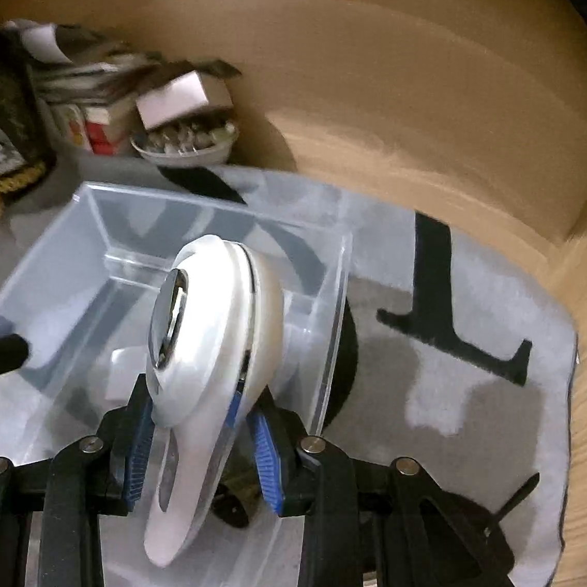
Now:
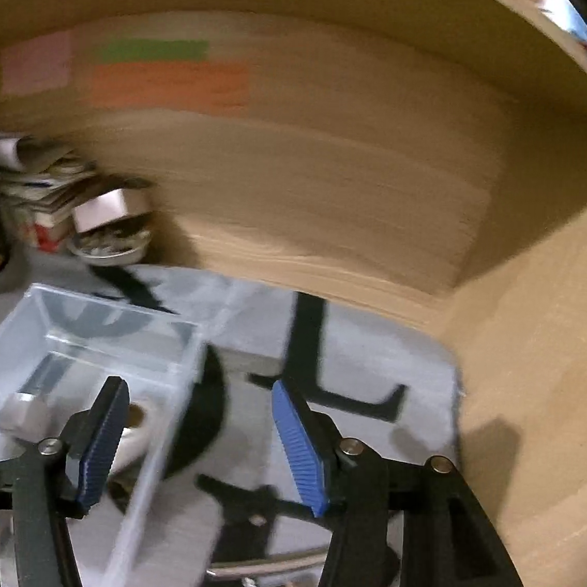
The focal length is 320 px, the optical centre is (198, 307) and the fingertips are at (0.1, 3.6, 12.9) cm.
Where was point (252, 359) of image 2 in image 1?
[379, 290]
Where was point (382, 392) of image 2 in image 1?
[510, 347]
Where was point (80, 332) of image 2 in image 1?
[153, 250]
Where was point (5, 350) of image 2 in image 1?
[46, 279]
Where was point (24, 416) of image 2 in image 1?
[74, 375]
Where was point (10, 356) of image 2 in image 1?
[53, 286]
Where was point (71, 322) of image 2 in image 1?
[140, 237]
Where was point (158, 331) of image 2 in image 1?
[259, 248]
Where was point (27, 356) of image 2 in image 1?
[78, 285]
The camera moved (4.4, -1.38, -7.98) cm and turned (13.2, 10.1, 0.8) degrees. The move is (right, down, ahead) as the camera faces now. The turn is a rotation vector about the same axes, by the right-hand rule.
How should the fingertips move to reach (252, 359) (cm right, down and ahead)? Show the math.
Match in image 1: (379, 290)
Lens distortion: too large to triangulate
Depth by eye ≈ 31.5 cm
Right of the camera = (x - centre x) * depth / focal length = (252 - 198) * 31.5 / 320 = 5.3 cm
Down from the camera = (y - centre y) * depth / focal length = (359 - 307) * 31.5 / 320 = 5.1 cm
From the fingertips = (right, down, depth) - fingertips = (5.3, 5.1, 31.5) - (0.1, 3.6, 12.9) = (5.2, 1.5, 18.6) cm
Would the fingertips close on that exact spot? no
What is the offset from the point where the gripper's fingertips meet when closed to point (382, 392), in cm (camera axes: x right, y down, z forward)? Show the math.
Match in image 1: (510, 347)
Lens distortion: too large to triangulate
Depth by eye ≈ 28.5 cm
Right of the camera ≈ 19.2 cm
Down from the camera ≈ 8.9 cm
From the fingertips = (right, down, depth) - fingertips = (19.2, 8.9, 28.5) - (0.1, 3.6, 12.9) = (19.1, 5.3, 15.6) cm
Would the fingertips close on that exact spot? no
